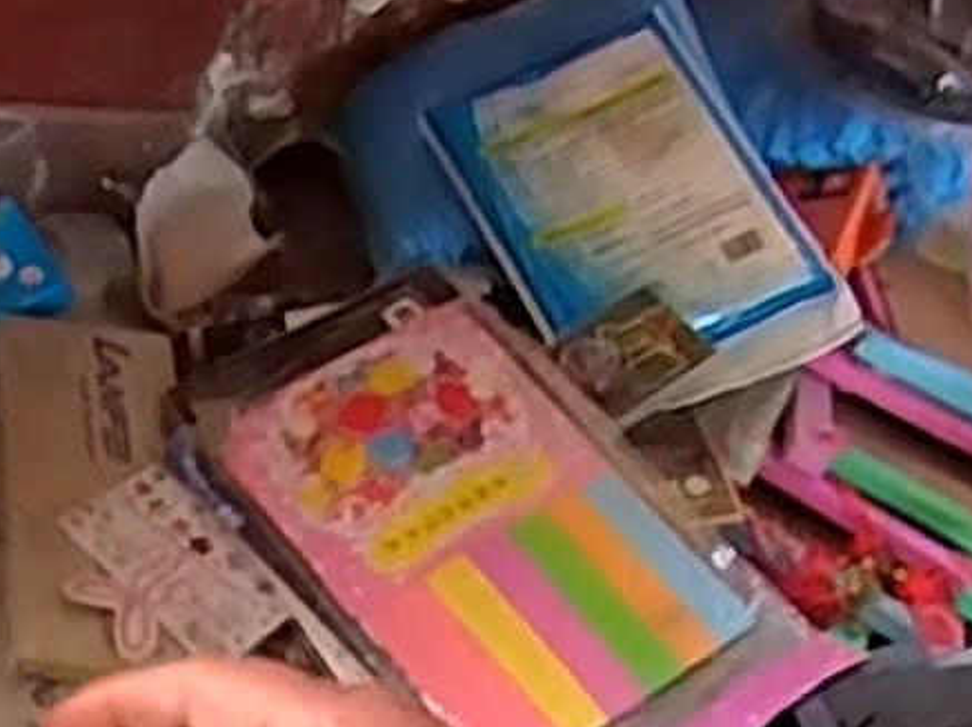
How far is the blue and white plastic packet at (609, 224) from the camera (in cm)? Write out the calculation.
Edge pixels: (543, 63), (744, 388)
True size ≈ 20.0 cm
Apparent size = sqrt((744 - 543)^2 + (388 - 63)^2) = 382 px
Focal length ≈ 1640 px
Depth = focal length * true size / apparent size = 1640 * 20.0 / 382 = 85.9 cm
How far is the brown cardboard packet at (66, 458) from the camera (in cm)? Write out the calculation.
Edge pixels: (75, 320), (91, 678)
True size ≈ 16.6 cm
Apparent size = sqrt((91 - 75)^2 + (678 - 320)^2) = 358 px
Depth = focal length * true size / apparent size = 1640 * 16.6 / 358 = 76.0 cm
